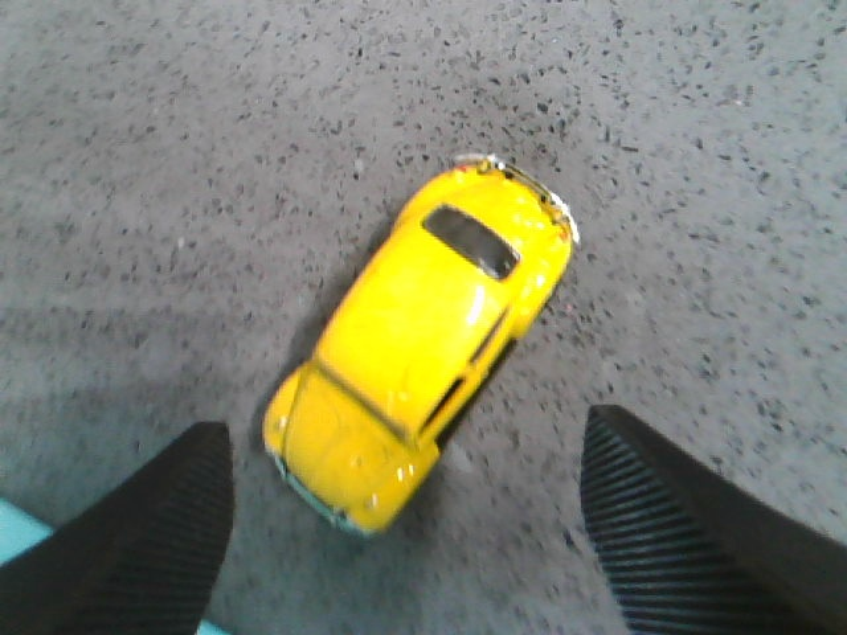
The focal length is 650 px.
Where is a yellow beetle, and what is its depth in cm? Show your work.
Location: (471, 261)
Opposite edges: (348, 292), (481, 384)
Size in pixels = √((481 − 348)² + (384 − 292)²) = 162 px
Actual size ≈ 4.4 cm
Depth = focal length × actual size ÷ size in pixels = 650 × 4.4 ÷ 162 = 17.7 cm
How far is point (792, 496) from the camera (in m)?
0.178
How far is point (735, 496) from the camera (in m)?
0.082
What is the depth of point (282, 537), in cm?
21.4
